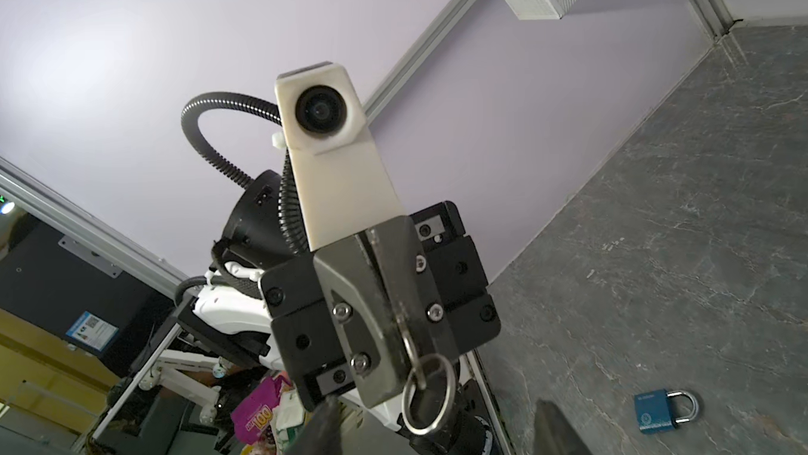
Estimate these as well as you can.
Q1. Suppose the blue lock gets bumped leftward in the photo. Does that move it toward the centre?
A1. Yes

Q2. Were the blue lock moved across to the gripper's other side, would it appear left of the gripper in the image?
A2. Yes

